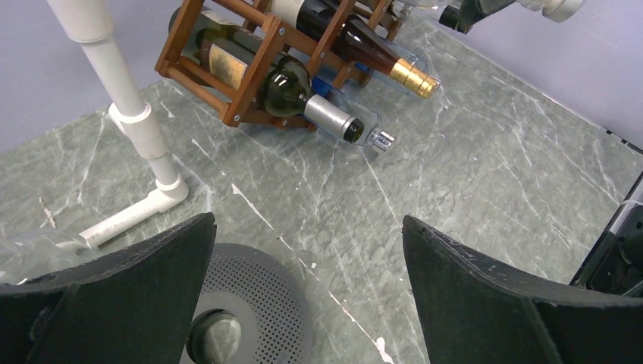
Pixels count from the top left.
> Should the hand be moved left or right to match up with the grey perforated round disc at column 251, row 304?
Looks like left.
> I need the distance from the fingertips to the wine rack at column 251, row 76. In meters, please.
The fingertips are 0.245m from the wine rack at column 251, row 76.
> 0.08m forward along the gripper axis — would that still leave it short of the grey perforated round disc at column 251, row 304? (yes/no)
no
> how far sideways is the silver cap at column 327, row 115 from the tool tip
In meters, please.
Best guess: 0.012m right.
> How far in the gripper's pointing direction does the silver cap at column 327, row 115 lie beyond the fingertips, in meters?
About 0.215m along the axis.
